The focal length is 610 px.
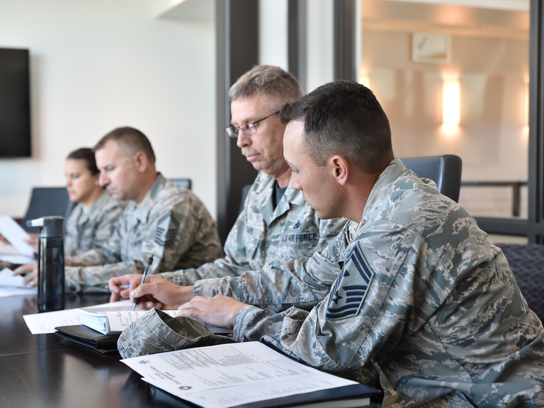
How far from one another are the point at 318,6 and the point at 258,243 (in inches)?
75.9

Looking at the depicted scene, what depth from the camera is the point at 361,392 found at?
87cm

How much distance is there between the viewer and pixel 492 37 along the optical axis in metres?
3.21

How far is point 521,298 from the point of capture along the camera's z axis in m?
1.09

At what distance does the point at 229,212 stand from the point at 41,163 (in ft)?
7.33

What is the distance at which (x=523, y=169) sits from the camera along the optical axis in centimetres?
289

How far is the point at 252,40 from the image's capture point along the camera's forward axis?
3682 millimetres

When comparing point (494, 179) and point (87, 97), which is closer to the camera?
point (494, 179)

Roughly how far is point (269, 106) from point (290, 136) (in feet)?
2.44

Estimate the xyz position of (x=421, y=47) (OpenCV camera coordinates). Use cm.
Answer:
(83, -88, 344)

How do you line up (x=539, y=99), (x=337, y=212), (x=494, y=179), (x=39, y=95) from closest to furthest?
(x=337, y=212) → (x=539, y=99) → (x=494, y=179) → (x=39, y=95)

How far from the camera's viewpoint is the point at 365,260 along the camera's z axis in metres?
1.01

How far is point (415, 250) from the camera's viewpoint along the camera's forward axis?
3.24 ft

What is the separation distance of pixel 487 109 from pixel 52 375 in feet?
9.33

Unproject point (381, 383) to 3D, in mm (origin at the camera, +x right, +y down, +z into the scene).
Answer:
(194, 318, 1086)

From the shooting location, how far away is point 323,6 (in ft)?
11.1

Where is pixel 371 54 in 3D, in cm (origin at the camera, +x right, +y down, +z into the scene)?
(56, -84, 343)

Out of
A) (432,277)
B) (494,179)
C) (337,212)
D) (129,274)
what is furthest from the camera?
(494,179)

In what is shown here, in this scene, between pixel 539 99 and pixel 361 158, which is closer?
pixel 361 158

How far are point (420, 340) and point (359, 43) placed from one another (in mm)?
2588

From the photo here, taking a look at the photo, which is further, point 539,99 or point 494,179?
point 494,179

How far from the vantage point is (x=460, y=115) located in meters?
3.39

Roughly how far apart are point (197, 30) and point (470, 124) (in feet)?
10.0
